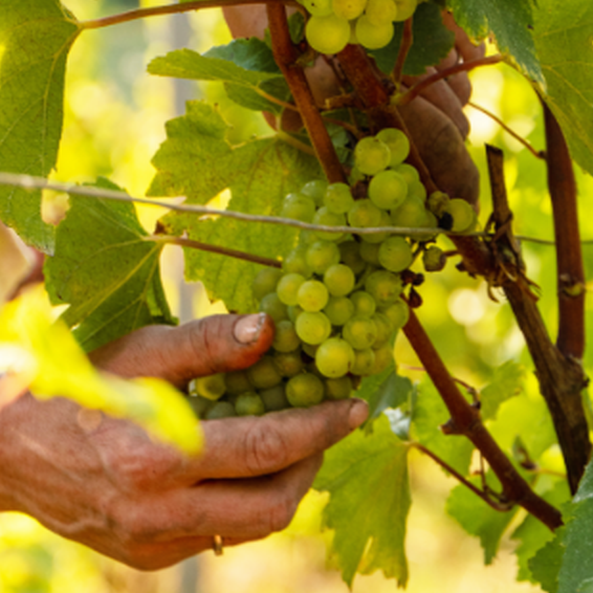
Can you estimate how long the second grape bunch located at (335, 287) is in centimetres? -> The longest visible dimension of the second grape bunch located at (335, 287) is 11.5 cm.
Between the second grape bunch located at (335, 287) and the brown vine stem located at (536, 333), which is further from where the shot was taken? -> Given the brown vine stem located at (536, 333) and the second grape bunch located at (335, 287), the farther one from the lens is the brown vine stem.
